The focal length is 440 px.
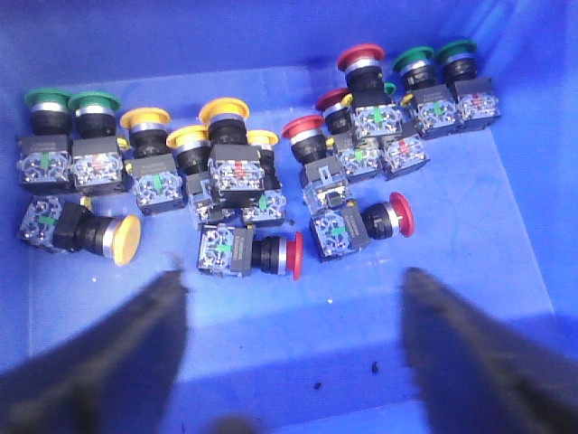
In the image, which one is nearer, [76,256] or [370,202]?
[76,256]

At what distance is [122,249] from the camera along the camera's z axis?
0.321 metres

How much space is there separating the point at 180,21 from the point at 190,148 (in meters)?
0.093

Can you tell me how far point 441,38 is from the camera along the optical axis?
1.336 feet

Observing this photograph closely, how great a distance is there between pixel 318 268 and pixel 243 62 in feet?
0.622

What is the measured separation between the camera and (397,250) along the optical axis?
1.208 ft

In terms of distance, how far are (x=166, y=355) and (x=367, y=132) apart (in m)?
0.265

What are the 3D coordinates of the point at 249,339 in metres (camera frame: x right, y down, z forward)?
(-0.031, 0.109, 0.338)

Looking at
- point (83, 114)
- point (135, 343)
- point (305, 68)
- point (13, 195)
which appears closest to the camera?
point (135, 343)

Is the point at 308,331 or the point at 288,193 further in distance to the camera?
the point at 288,193

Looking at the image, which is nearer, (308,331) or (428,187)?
(308,331)

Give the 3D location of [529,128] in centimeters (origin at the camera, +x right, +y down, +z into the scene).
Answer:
(19.5, -5.5, 36.3)

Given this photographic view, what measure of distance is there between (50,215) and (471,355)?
31.3 cm

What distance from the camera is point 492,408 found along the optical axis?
7.5 cm

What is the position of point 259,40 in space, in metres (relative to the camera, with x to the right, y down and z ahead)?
(-0.025, -0.129, 0.365)

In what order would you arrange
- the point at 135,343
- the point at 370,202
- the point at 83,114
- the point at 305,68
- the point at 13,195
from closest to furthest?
the point at 135,343 → the point at 13,195 → the point at 83,114 → the point at 370,202 → the point at 305,68

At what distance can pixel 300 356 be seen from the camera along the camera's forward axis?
0.338m

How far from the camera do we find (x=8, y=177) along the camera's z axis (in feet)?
1.029

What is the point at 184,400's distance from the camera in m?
0.322

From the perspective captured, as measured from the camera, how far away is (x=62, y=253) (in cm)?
33.3

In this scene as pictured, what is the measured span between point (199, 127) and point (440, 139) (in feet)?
0.707

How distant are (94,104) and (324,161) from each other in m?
0.183

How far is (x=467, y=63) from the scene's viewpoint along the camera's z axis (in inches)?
15.52
